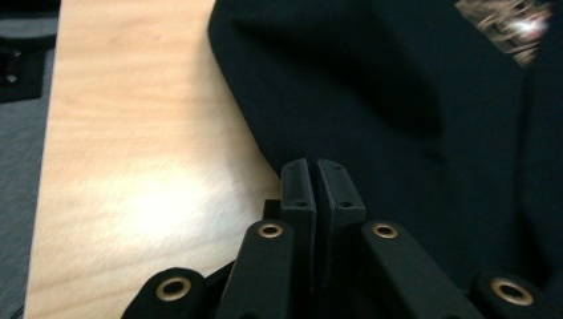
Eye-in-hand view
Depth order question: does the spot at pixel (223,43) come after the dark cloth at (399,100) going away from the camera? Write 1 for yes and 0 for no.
1

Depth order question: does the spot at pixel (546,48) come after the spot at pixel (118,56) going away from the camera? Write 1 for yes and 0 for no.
1

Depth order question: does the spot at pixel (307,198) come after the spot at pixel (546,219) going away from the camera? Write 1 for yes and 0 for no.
0

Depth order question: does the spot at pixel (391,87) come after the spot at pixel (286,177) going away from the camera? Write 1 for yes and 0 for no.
1

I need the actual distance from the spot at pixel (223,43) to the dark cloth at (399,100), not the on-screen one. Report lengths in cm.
11.9

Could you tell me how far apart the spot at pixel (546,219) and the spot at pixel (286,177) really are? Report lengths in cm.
14.5

